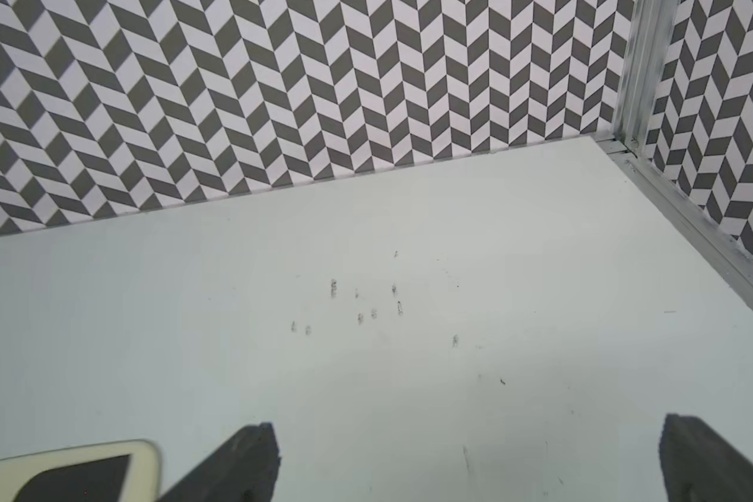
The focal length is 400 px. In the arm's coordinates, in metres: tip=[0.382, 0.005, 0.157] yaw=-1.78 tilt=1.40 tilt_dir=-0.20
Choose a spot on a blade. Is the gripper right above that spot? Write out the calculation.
Blade: at (69, 490)
Going straight down, the gripper lands: below the picture
Error right in the picture ≈ -0.220 m
Error up in the picture ≈ 0.044 m
Picture right, in the arm's axes = (cos(yaw), sin(yaw)) = (cos(-1.78), sin(-1.78)) = (-0.208, -0.978)
Picture up, in the arm's axes = (-sin(yaw), cos(yaw)) = (0.978, -0.208)
Move = error right * picture right + error up * picture up = -0.220 * (-0.208, -0.978) + 0.044 * (0.978, -0.208) = (0.089, 0.206) m
Goal = tip + move = (0.382, 0.005) + (0.089, 0.206) = (0.471, 0.211) m
Distance to move = sqrt(0.089^2 + 0.206^2) = 0.224 m
Lined up (within 0.02 m)? 0.224 >= 0.02, so no
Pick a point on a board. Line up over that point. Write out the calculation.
Board: at (142, 460)
Going straight down, the gripper lands: below the picture
Error right in the picture ≈ -0.185 m
Error up in the picture ≈ 0.059 m
Picture right, in the arm's axes = (cos(yaw), sin(yaw)) = (cos(-1.78), sin(-1.78)) = (-0.208, -0.978)
Picture up, in the arm's axes = (-sin(yaw), cos(yaw)) = (0.978, -0.208)
Move = error right * picture right + error up * picture up = -0.185 * (-0.208, -0.978) + 0.059 * (0.978, -0.208) = (0.096, 0.169) m
Goal = tip + move = (0.382, 0.005) + (0.096, 0.169) = (0.478, 0.174) m
Distance to move = sqrt(0.096^2 + 0.169^2) = 0.194 m
Lined up before the move (within 0.02 m)? 0.194 >= 0.02, so no
